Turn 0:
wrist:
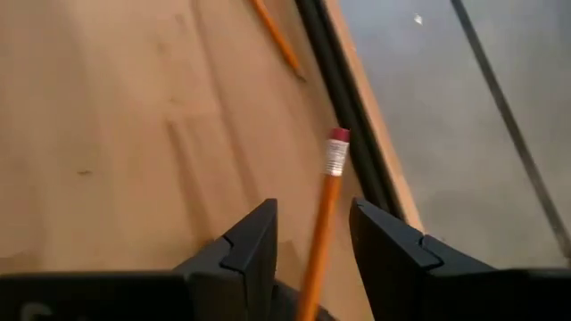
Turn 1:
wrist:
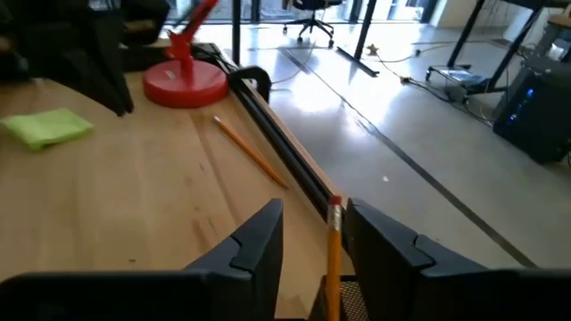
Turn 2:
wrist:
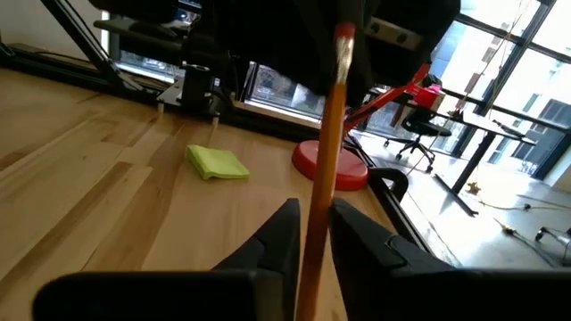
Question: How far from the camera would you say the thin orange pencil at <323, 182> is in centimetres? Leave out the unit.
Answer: 10

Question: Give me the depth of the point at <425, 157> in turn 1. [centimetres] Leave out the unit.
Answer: 195

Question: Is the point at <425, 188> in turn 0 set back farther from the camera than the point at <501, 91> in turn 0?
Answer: No.

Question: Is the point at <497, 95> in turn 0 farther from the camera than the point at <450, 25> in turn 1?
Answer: No.

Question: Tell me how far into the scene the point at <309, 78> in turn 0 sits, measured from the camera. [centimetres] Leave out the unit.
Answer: 26

